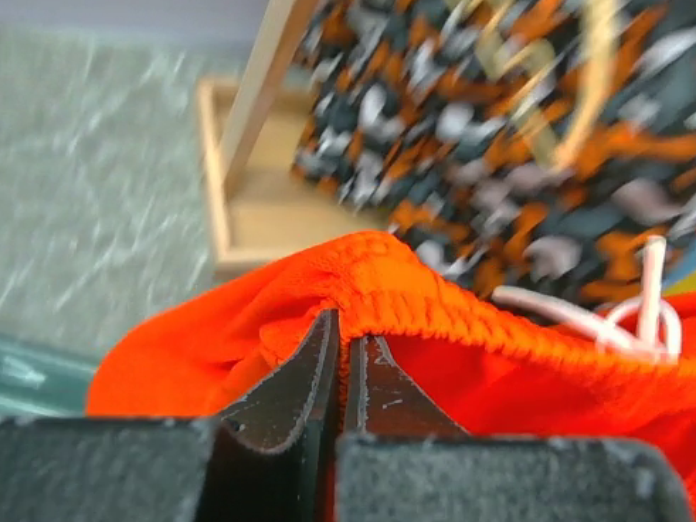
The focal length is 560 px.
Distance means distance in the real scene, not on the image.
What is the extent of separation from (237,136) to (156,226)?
5.76 inches

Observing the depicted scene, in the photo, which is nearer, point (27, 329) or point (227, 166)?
point (27, 329)

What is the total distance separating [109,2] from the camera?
25.84 inches

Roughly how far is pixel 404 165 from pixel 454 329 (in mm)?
507

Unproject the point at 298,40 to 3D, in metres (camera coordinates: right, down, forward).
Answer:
(-0.038, -0.171, 0.431)

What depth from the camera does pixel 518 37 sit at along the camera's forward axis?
1.433ft

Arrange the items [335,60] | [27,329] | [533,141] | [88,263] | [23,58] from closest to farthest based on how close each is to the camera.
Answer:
[533,141]
[27,329]
[88,263]
[23,58]
[335,60]

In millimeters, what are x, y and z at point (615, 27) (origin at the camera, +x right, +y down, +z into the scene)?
(196, -171, 394)

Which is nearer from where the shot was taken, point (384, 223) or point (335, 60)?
point (384, 223)

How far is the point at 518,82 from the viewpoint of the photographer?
1.538 feet

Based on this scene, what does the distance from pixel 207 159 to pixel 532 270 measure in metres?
0.358

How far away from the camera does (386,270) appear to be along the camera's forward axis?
6.14 inches

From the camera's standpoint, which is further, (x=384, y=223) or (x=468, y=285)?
(x=384, y=223)

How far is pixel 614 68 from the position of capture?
15.88 inches

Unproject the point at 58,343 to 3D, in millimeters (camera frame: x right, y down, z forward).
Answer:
(-269, 77, 527)

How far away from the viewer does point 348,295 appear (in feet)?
0.488

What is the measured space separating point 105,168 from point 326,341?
1.879 ft

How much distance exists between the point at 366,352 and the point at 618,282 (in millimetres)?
381

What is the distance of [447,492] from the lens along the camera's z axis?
0.031 m

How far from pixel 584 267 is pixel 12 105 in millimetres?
600

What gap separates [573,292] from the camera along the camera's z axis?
1.514 ft

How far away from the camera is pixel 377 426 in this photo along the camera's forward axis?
0.077 metres

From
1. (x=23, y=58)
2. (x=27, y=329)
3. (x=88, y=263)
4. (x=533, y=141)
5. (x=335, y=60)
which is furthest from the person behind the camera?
(x=335, y=60)
